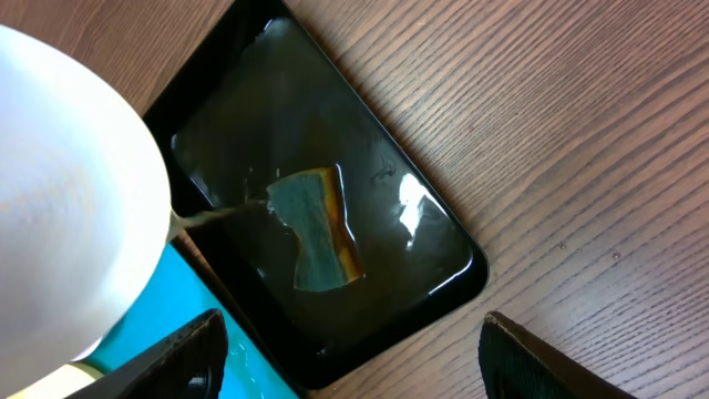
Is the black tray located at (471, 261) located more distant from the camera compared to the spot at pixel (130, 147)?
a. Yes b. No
a.
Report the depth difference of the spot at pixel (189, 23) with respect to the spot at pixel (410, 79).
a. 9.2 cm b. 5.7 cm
b.
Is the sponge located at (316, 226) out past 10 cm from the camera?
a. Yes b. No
a.
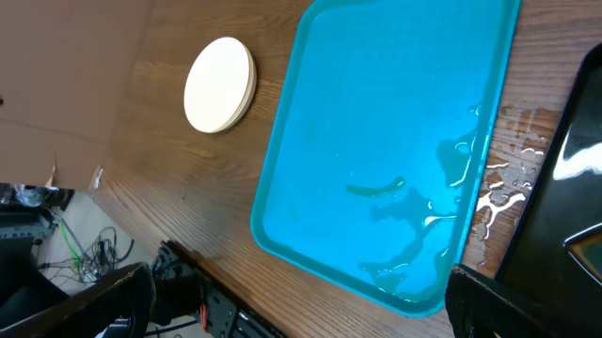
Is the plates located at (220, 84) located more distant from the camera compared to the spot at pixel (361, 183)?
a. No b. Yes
b.
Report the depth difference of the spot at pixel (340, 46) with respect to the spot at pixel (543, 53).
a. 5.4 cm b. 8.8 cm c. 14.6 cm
c.
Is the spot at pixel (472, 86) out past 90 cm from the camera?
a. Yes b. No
b.
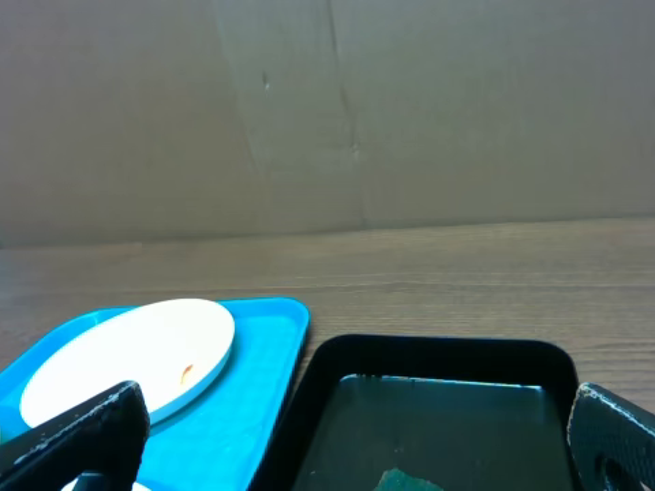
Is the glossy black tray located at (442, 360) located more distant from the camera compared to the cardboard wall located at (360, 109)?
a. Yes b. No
b.
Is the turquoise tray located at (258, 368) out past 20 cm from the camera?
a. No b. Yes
b.
